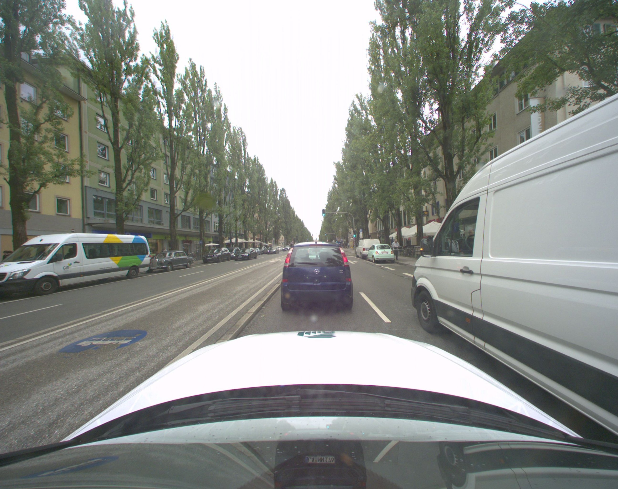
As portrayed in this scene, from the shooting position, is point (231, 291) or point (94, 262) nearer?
point (231, 291)

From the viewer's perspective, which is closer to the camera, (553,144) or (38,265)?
(553,144)

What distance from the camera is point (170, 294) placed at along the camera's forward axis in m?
7.09

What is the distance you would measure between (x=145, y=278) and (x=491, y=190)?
16107mm

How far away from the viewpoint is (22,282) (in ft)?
27.8

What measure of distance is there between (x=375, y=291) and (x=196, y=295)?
539cm

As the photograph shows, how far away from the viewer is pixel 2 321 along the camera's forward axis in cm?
560

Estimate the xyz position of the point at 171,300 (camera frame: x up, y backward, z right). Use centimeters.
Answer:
(-154, -629, -387)

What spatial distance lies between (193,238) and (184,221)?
3.65 meters

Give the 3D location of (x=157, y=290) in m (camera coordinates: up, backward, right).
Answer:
(-1.78, -8.71, -5.87)

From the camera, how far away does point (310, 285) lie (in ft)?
16.4

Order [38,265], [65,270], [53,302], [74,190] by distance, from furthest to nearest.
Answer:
[74,190], [65,270], [38,265], [53,302]

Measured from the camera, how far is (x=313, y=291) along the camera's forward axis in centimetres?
504

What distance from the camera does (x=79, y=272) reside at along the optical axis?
10.5 m

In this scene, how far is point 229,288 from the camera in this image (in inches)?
305

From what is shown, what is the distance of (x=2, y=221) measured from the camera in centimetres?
1645

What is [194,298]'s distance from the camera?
634 centimetres

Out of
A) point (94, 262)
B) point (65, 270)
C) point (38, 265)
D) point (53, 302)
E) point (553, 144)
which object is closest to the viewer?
point (553, 144)

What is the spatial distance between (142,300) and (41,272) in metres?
6.49

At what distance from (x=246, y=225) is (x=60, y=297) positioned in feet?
150

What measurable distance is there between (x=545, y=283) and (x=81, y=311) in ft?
30.0

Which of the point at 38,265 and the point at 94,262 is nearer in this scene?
the point at 38,265

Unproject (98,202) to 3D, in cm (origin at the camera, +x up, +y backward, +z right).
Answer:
(452, -2605, -2421)
